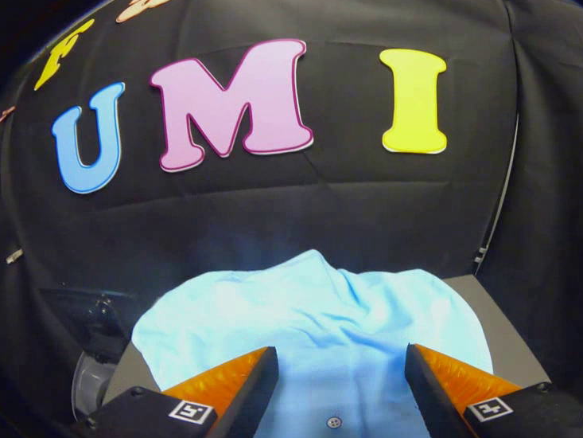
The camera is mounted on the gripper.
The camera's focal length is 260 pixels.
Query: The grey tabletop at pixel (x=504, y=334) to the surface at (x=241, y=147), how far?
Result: That's roughly 57.3 cm.
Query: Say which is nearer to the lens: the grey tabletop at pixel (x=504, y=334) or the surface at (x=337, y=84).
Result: Looks like the grey tabletop at pixel (x=504, y=334).
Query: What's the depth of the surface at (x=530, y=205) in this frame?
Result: It's roughly 46.9 cm from the lens.
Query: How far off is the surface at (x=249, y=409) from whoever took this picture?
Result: 8.5 cm from the camera.
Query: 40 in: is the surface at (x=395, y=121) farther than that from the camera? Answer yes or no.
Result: no
